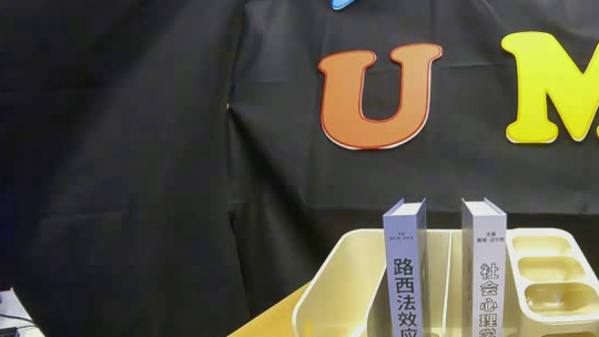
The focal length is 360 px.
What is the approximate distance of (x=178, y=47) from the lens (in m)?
0.86

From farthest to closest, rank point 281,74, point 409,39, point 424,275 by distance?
point 281,74 → point 409,39 → point 424,275

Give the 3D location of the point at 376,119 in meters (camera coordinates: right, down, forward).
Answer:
(0.172, -0.131, 0.798)

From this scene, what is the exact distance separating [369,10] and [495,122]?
0.49 meters

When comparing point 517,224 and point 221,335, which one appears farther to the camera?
point 221,335

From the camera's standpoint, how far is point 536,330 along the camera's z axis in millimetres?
232

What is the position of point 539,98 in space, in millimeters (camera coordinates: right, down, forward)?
(476, -191, 596)

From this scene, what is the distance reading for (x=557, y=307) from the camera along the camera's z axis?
27.9cm

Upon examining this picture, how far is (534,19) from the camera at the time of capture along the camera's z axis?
61.4 centimetres

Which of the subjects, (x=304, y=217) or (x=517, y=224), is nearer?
(x=517, y=224)

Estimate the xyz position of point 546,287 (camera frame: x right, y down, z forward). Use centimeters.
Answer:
(25.7, 14.3, 28.4)

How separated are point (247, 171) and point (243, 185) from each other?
4.4cm

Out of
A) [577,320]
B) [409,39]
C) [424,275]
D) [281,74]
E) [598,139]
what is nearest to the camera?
[577,320]

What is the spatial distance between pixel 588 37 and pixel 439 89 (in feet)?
1.24

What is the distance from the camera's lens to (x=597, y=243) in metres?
0.50

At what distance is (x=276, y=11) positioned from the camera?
3.216 ft

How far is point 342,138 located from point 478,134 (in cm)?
31.6

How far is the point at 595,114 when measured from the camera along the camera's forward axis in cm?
52.4

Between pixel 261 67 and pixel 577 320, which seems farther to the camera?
pixel 261 67

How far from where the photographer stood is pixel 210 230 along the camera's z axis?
2.937ft

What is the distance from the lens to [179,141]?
863 mm

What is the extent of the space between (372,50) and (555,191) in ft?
1.90

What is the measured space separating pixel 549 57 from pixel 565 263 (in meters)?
0.54
